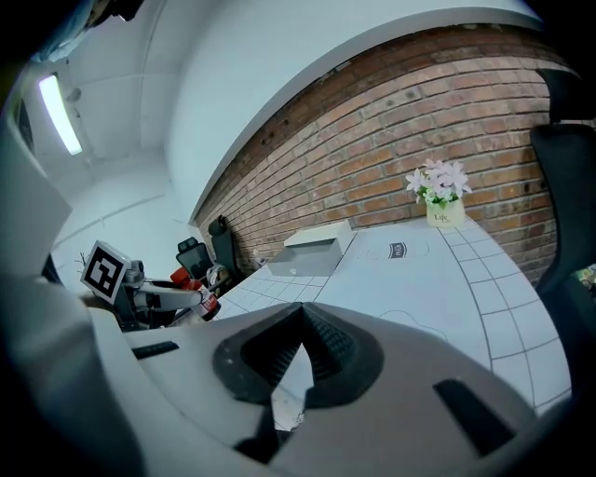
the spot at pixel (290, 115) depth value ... 57.4 cm
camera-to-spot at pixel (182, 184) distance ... 156.4 cm
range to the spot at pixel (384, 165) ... 45.7 cm
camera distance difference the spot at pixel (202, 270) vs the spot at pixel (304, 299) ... 173.9 cm
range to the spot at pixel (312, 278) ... 39.2 cm
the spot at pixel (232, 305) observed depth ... 40.0 cm
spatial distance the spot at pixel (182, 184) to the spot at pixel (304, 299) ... 225.2 cm
